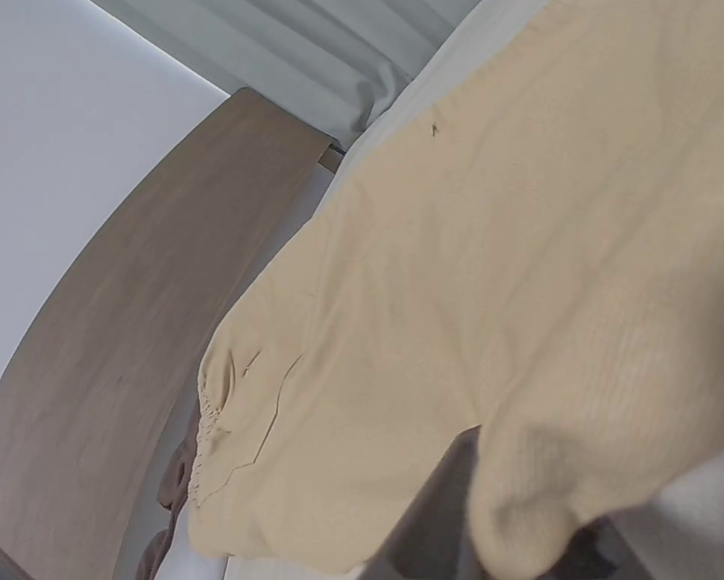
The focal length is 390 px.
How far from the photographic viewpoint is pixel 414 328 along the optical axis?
154mm

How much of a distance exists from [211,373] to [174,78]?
1.358 m

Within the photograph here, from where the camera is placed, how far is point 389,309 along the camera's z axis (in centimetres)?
17.2

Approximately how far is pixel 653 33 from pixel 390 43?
1.146m

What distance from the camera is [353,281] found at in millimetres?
212

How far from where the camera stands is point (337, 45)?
110.3 cm

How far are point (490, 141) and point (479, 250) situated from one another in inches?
2.28

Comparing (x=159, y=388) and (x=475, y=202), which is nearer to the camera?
(x=475, y=202)

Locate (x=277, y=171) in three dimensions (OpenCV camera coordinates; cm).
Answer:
(-28.6, -37.2, 126.5)

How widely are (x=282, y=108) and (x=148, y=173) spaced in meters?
0.523

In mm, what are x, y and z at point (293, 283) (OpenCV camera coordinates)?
(-49, -4, 286)

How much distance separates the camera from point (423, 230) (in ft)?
0.576

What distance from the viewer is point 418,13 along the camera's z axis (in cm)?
92.6

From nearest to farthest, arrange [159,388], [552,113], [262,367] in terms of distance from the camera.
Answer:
[552,113], [262,367], [159,388]

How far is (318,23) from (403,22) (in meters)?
0.276

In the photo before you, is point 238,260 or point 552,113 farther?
point 238,260

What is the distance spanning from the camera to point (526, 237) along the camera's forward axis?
11.7cm

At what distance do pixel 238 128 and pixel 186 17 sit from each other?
427 mm

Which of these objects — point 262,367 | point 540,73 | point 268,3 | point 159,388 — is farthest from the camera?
point 268,3

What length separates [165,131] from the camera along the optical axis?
4.009ft

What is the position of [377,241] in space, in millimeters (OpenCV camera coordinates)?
(8, -26, 212)

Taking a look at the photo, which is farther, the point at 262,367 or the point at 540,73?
the point at 262,367

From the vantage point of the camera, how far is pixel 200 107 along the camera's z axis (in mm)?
1304
